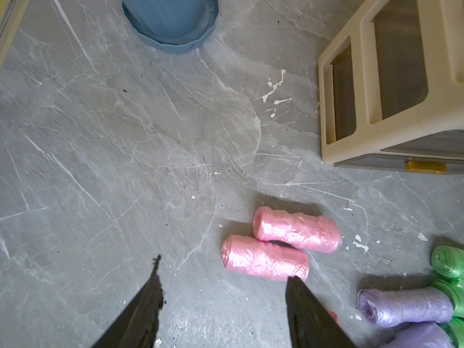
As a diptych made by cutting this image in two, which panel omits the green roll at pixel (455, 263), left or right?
left
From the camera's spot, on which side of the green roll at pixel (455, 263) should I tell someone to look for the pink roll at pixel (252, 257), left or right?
left
